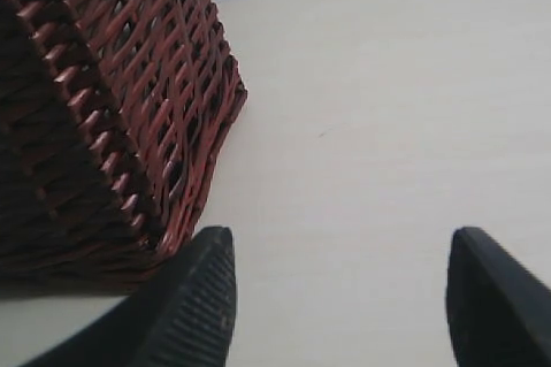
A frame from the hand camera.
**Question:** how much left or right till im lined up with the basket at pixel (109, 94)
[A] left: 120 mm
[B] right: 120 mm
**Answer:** A

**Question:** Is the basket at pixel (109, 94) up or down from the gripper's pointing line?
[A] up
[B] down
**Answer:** B

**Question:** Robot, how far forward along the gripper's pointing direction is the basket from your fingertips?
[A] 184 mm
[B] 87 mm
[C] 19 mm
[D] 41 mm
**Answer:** A

